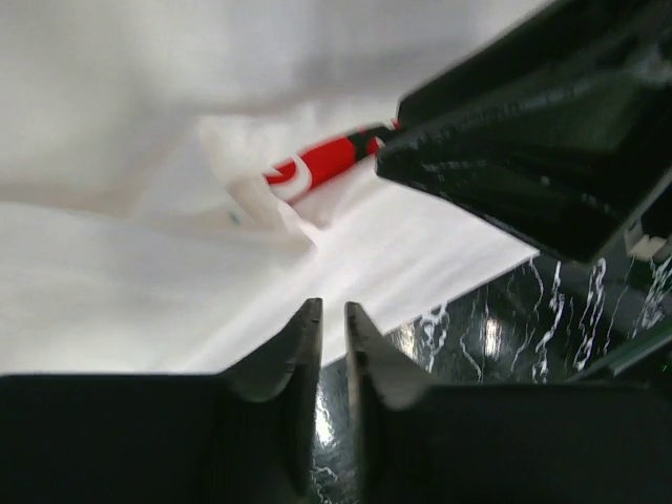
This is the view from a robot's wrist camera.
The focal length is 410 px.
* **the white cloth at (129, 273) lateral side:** Left.
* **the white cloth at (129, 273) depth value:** 0.165 meters.
